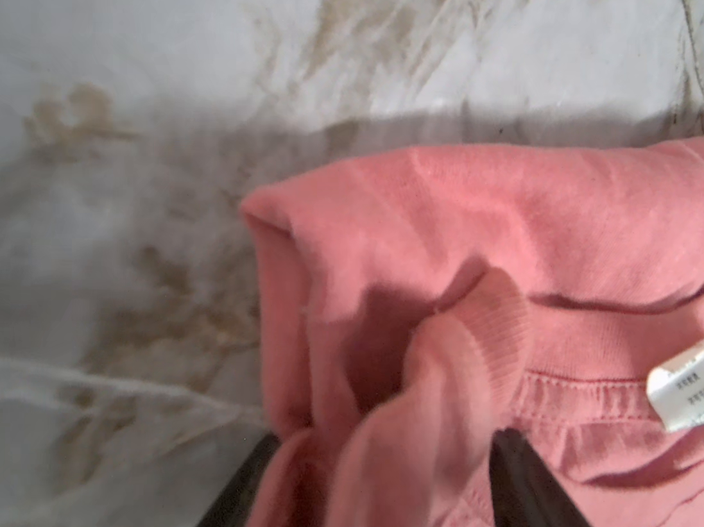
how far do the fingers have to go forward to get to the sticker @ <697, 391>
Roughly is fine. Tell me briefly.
The along-axis distance from the fingertips to the sticker @ <697, 391> works out to 0.04 meters.
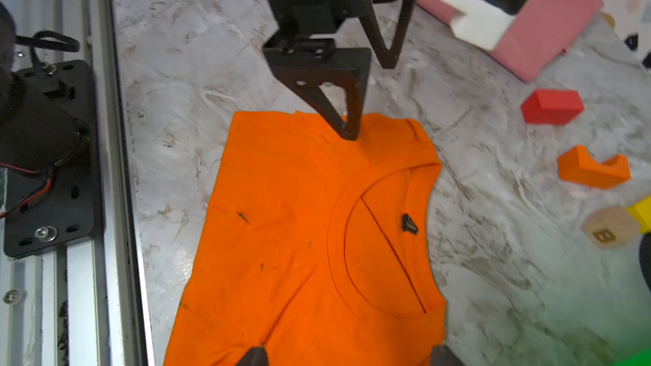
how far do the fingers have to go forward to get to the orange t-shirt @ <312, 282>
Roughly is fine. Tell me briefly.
The along-axis distance from the fingertips to the orange t-shirt @ <312, 282> works out to 0.13 meters.
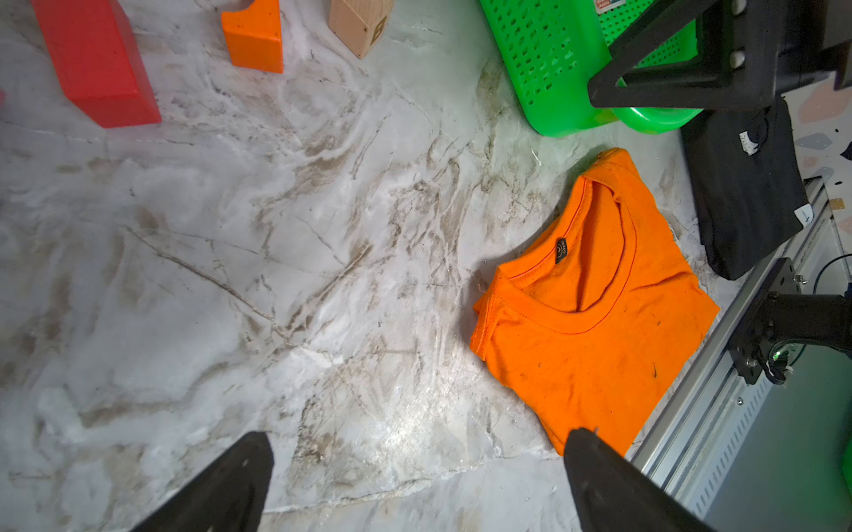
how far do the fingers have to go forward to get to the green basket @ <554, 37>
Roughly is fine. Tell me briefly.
The along-axis distance from the fingertips to the green basket @ <554, 37> works out to 0.20 meters.
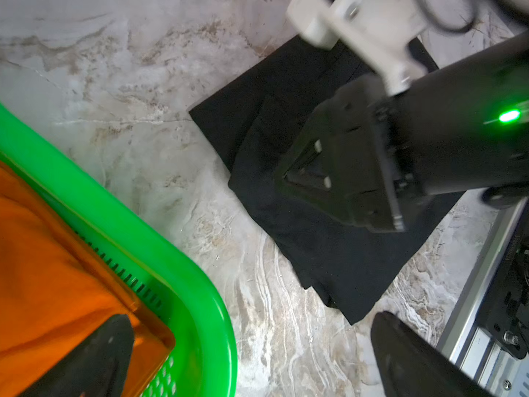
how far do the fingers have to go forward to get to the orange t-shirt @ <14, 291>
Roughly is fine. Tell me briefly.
The along-axis distance from the fingertips to the orange t-shirt @ <14, 291> works out to 0.06 meters.
